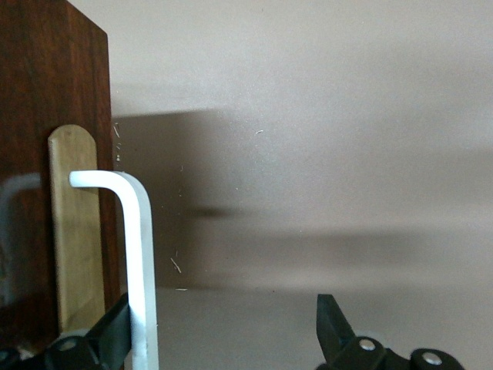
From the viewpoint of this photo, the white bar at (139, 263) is five inches away.
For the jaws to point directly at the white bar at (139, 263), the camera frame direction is up.
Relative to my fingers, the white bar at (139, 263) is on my left.
